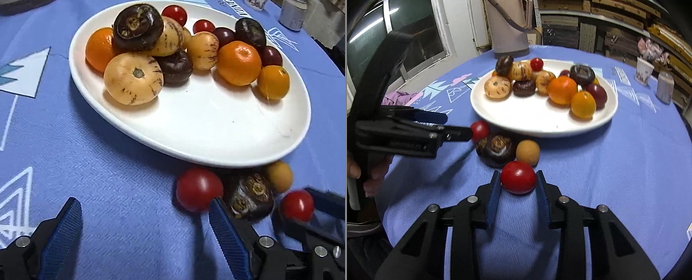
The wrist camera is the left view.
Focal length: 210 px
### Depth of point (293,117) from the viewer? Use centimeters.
18.6 cm.

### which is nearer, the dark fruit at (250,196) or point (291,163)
The dark fruit at (250,196).

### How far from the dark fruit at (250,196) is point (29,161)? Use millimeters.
165 mm.

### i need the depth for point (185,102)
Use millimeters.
185 mm.

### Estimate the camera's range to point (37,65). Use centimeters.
19.0 cm.

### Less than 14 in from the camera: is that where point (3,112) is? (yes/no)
Yes.

